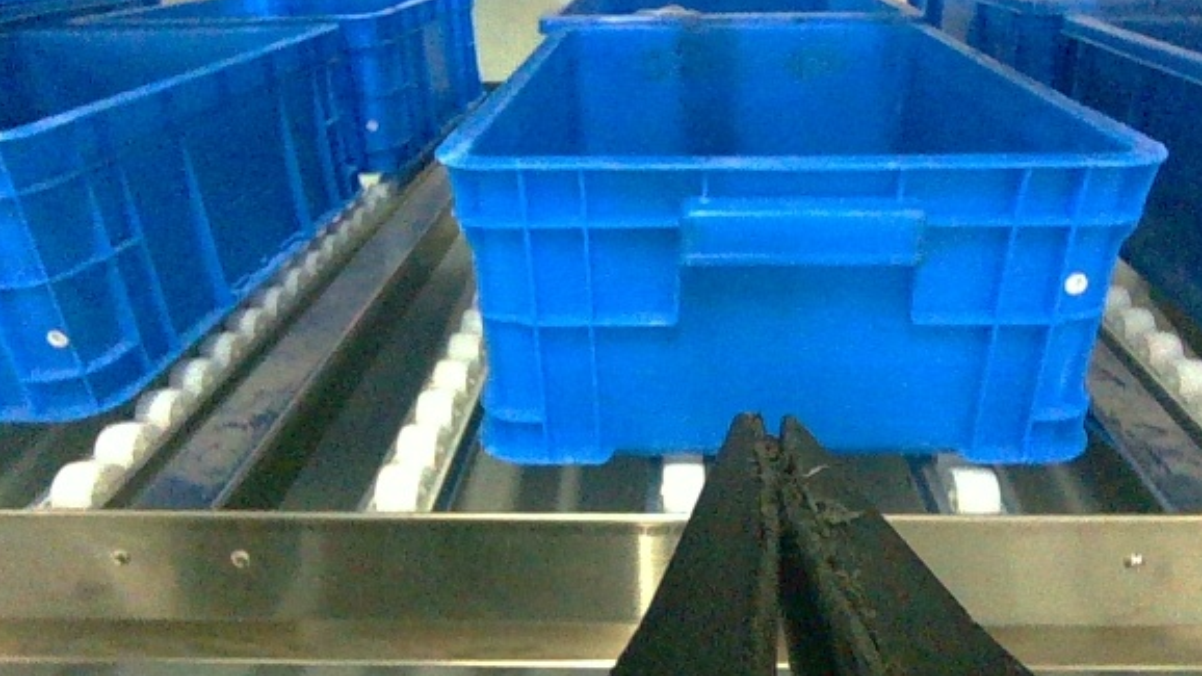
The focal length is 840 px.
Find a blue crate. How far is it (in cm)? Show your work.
Pixel: (843, 225)
Endpoints: (471, 242), (1122, 239)
Apparent span = sqrt((1122 - 471)**2 + (242 - 239)**2) = 651 px
Real span ~ 29.1 cm
Depth = focal length * real span / apparent span = 840 * 29.1 / 651 = 37.5 cm
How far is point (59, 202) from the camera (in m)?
0.436
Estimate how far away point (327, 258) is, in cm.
72.5
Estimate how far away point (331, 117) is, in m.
0.766
